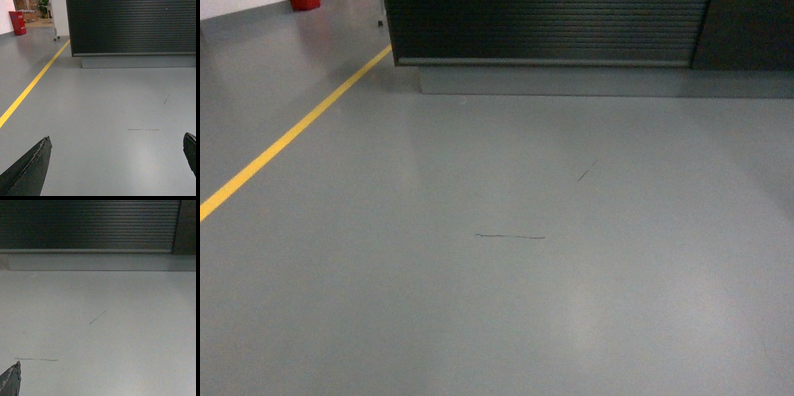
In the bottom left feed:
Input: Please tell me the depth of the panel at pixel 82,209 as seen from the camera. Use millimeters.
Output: 1650 mm
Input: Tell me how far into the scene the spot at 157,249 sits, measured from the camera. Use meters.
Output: 1.760 m
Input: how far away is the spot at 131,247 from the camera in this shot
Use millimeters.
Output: 1757 mm
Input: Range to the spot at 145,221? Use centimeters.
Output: 167.8 cm
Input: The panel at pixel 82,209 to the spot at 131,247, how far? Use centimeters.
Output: 43.1 cm
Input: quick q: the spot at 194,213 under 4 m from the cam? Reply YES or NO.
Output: YES
